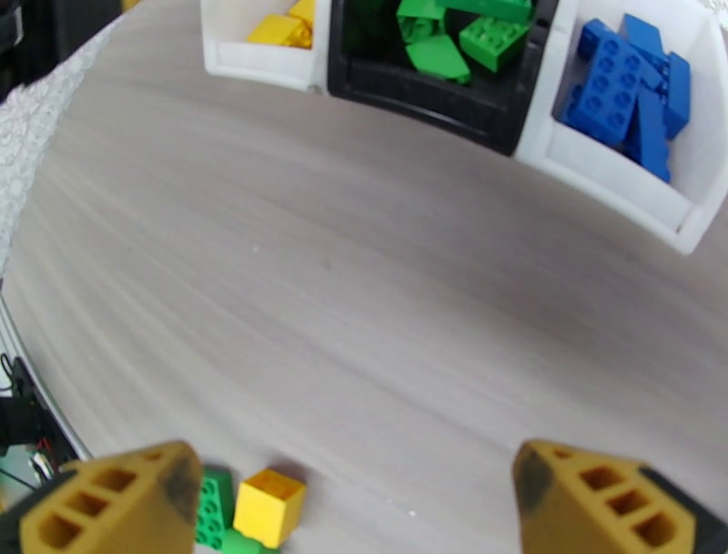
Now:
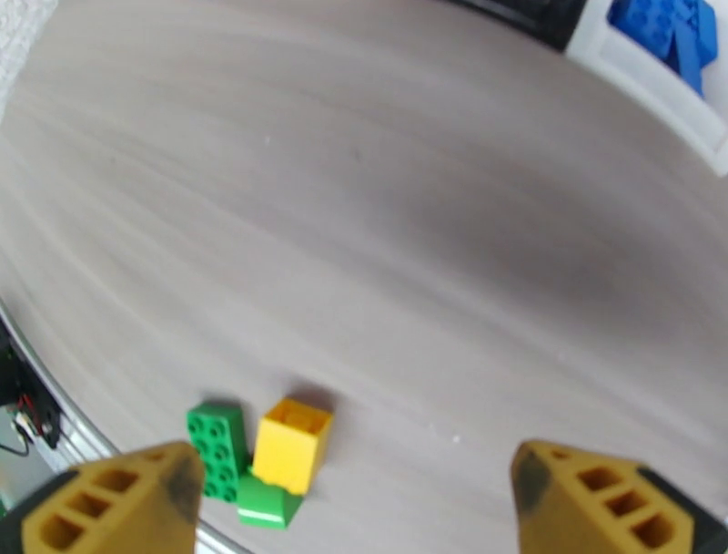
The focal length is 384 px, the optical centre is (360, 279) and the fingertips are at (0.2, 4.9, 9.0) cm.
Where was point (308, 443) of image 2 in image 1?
[279, 507]
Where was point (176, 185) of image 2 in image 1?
[180, 280]
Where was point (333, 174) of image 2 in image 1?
[309, 282]
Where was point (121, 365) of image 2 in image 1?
[133, 427]
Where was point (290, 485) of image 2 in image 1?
[265, 539]
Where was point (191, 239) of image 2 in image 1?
[193, 328]
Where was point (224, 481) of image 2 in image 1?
[212, 532]
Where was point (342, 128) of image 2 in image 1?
[318, 241]
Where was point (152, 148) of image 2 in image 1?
[161, 244]
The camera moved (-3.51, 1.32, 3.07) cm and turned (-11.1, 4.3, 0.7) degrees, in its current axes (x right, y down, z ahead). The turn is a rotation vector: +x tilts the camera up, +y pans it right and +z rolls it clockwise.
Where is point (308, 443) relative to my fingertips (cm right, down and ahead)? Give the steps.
Same point in image 1: (279, 507)
Lens distortion: too large to triangulate
Estimated depth ≈ 17.5 cm
Right of the camera ≈ -2.6 cm
Down from the camera ≈ 8.1 cm
From the fingertips = (right, down, depth) − fingertips = (-2.6, 8.1, 17.5) − (0.2, 4.9, 9.0) = (-2.8, 3.2, 8.5) cm
Between the fingers? no
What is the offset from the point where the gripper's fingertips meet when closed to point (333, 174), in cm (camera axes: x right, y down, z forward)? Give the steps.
Same point in image 1: (309, 282)
Lens distortion: small
With the camera's turn undone = (309, 282) rotated by (11.1, -4.3, -0.7) degrees = (278, 207)
Disparity in x = 278 − 333 = -55 px
Pixels from centre = 278 − 360 = -82 px
Depth = (focal length × move right − pixels from centre × move ahead) ÷ disparity = (384 × (-3.51) − (-82) × 3.07) ÷ (-55) = (-1347.84 − (-251.74)) ÷ (-55) = -1096.1 ÷ (-55) = 19.9 cm
Right of the camera = (x − centre x) × depth ÷ focal length = (333 − 360) × 19.9 ÷ 384 = -1.4 cm
Down from the camera = (y − centre y) × depth ÷ focal length = (174 − 279) × 19.9 ÷ 384 = -5.4 cm
From the fingertips = (right, down, depth) − fingertips = (-1.4, -5.4, 19.9) − (0.2, 4.9, 9.0) = (-1.6, -10.3, 10.9) cm
Between the fingers? no
